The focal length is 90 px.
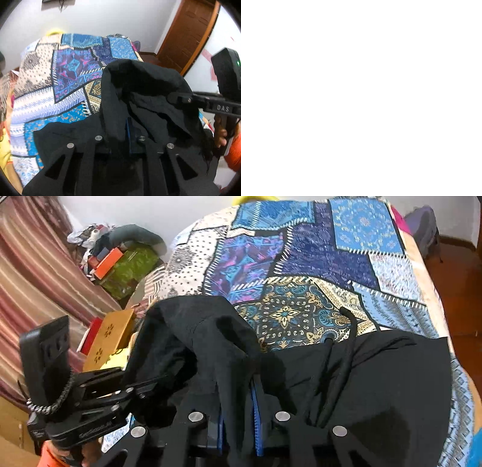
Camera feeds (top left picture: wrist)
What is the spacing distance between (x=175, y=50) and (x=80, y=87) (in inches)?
80.86

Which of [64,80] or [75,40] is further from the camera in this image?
[75,40]

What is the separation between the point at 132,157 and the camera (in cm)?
6.7

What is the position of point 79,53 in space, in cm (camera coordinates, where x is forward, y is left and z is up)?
(37.2, 19.6, 20.6)

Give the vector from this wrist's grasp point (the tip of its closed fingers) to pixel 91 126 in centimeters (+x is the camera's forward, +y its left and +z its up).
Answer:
(6.8, 6.6, -3.3)

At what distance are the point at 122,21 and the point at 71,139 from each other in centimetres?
152.0

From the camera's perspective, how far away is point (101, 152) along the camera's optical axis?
66mm

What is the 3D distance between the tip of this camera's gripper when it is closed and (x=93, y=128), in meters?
0.095

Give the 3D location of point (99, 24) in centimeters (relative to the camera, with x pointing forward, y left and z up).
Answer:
(95.2, 29.3, 99.2)

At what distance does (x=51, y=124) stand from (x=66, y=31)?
119.3cm

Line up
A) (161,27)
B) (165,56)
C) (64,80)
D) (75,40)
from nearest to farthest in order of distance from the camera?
(64,80) < (75,40) < (161,27) < (165,56)

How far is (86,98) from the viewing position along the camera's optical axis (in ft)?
0.799

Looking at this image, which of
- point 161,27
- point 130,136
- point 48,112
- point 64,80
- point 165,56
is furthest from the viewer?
point 165,56

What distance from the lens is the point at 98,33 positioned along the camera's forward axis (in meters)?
1.069

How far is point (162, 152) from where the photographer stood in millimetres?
62

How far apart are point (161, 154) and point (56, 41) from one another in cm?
57.0

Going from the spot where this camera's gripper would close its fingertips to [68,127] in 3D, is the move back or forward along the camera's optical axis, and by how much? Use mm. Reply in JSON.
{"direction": "forward", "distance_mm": 60}

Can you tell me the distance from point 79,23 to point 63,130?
124.1 centimetres

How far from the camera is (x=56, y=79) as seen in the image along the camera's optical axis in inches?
10.68

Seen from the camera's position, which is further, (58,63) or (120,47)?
(120,47)

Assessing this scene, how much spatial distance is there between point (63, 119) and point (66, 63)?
0.760 feet

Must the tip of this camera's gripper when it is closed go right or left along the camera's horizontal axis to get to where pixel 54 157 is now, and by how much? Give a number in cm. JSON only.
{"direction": "left", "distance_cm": 5.0}

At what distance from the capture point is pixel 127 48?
57.8 centimetres

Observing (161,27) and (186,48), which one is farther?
(161,27)

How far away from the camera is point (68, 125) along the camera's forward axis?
0.193m

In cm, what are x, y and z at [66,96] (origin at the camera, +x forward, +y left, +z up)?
(25.9, 17.3, 0.3)

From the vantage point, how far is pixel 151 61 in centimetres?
178.8
